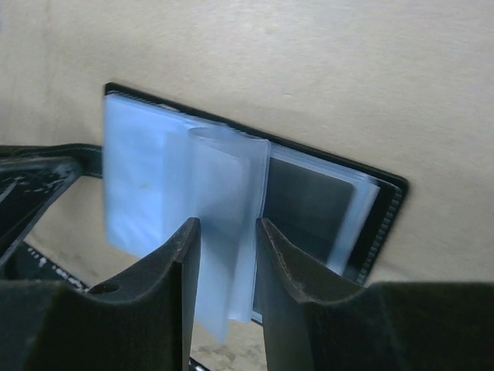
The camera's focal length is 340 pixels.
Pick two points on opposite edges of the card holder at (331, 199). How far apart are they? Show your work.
Actual span ≈ 15.1 cm
Edge pixels: (104, 162), (379, 250)
Span in pixels = √((379 - 104)² + (250 - 162)²) = 289 px
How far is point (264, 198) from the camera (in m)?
0.16
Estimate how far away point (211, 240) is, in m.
0.16
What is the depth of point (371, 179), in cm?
13.5
